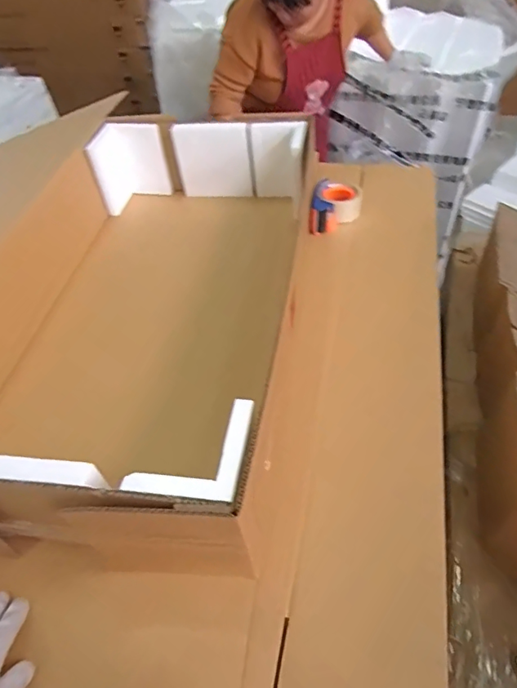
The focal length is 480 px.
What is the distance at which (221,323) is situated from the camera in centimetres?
85.7

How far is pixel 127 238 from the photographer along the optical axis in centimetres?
105.5

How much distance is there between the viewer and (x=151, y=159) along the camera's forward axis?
3.894 feet

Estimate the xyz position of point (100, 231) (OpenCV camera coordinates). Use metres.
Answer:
(-0.358, -0.255, 1.098)

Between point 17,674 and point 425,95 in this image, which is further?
point 425,95

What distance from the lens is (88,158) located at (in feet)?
3.414

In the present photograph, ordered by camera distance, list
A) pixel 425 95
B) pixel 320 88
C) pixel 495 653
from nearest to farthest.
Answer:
pixel 495 653 < pixel 320 88 < pixel 425 95

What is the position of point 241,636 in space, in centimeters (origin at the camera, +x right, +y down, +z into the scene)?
(-1.9, 32.8, 53.2)

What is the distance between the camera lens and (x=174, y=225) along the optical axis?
1101mm

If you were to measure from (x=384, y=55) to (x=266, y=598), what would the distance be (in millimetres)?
1705

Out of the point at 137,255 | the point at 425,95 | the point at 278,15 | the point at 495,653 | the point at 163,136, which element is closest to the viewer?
the point at 495,653

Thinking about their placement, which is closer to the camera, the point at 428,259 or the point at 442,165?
the point at 428,259

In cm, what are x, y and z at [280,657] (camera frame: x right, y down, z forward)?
(2.4, 34.6, 52.3)

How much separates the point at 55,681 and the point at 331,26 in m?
1.525

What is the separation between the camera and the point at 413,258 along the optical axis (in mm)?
1003

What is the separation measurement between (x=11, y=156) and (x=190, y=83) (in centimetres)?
86.7

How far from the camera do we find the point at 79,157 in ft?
3.388

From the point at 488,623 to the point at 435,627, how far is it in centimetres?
14.6

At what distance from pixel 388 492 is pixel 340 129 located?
1495 mm

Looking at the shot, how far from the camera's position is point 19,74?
93.24 inches

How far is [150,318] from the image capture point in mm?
819

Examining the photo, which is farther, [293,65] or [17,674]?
[293,65]

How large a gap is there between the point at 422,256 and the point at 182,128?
58.9cm
